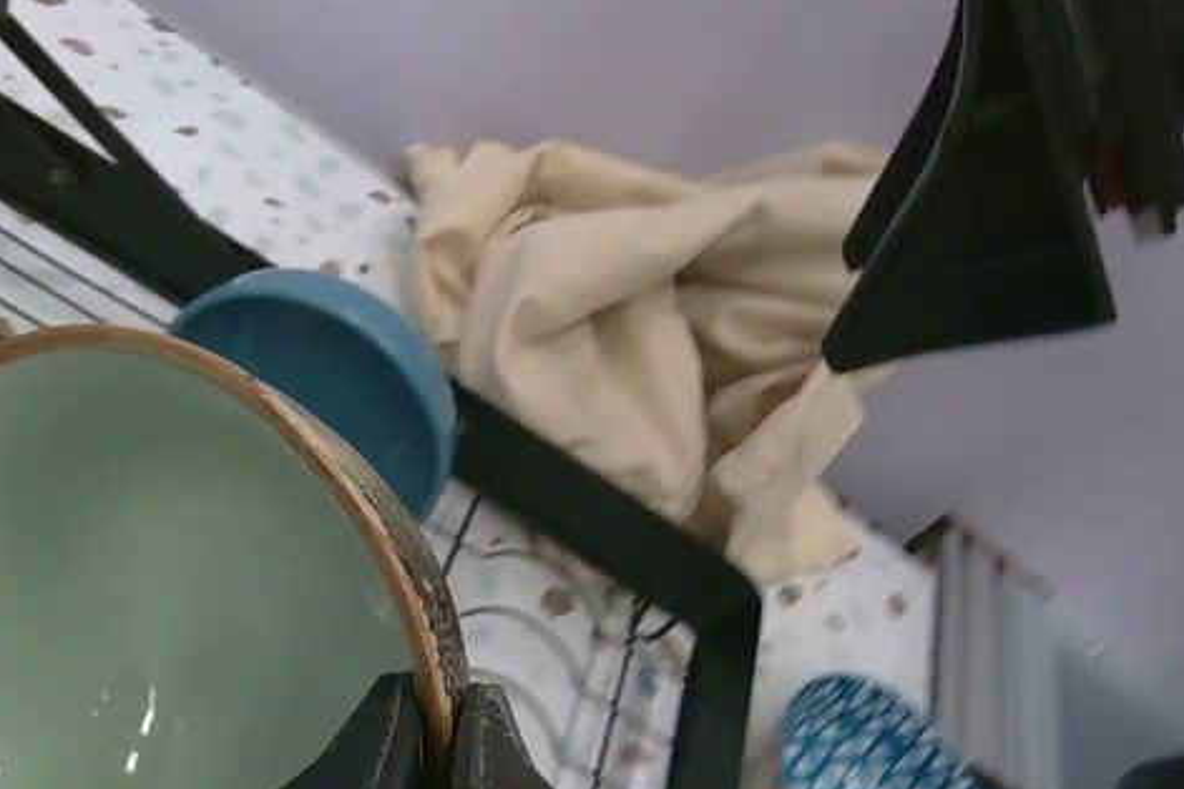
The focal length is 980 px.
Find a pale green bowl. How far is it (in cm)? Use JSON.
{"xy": [137, 584], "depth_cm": 17.3}
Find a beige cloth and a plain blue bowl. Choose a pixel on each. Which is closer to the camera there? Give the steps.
Beige cloth: pixel (644, 310), depth ≈ 49.2 cm
Plain blue bowl: pixel (315, 335), depth ≈ 34.6 cm
Compare the depths: 34.6 < 49.2
Closer: plain blue bowl
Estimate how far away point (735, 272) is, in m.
0.508
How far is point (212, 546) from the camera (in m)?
0.168
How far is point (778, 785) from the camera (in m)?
0.403
